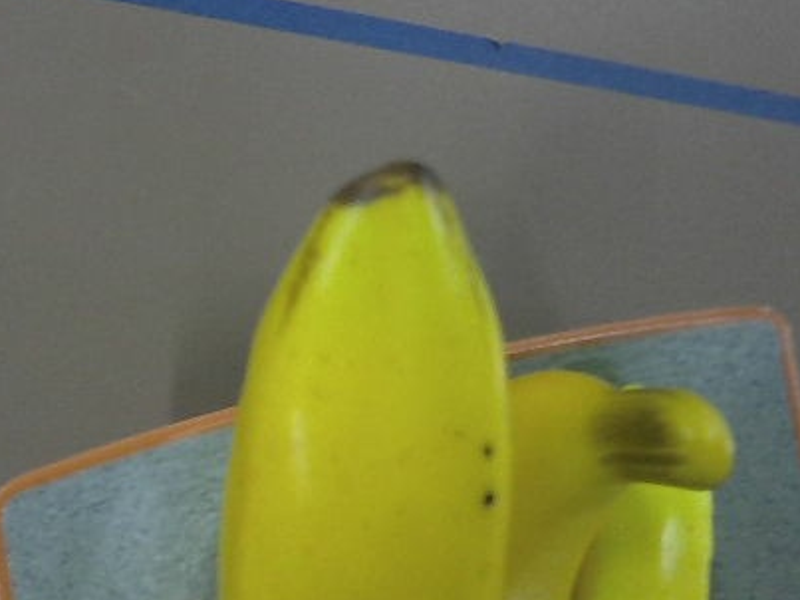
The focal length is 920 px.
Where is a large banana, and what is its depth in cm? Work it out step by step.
Position in the image: (364, 533)
Opposite edges: (231, 465), (506, 480)
Apparent span = sqrt((506 - 231)**2 + (480 - 465)**2) = 275 px
True span ~ 3.4 cm
Distance = focal length * true span / apparent span = 920 * 3.4 / 275 = 11.4 cm
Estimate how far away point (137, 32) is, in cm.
27.5
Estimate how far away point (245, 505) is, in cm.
11.3
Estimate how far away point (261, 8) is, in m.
0.28
